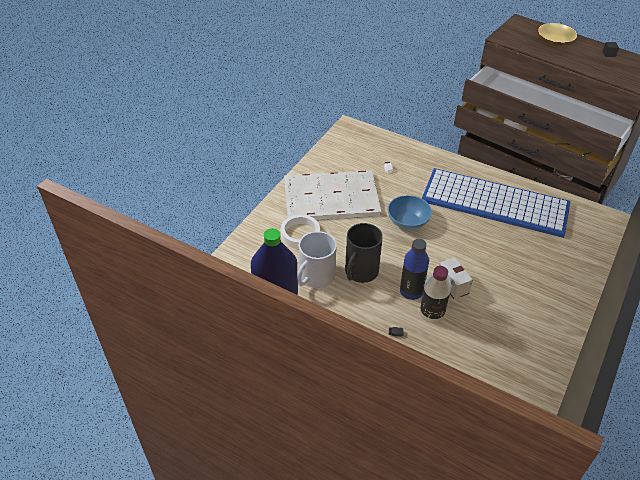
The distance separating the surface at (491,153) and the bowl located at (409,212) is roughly 1.35 m.
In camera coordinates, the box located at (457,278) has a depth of 1.46 m.
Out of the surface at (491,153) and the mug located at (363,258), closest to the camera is the mug located at (363,258).
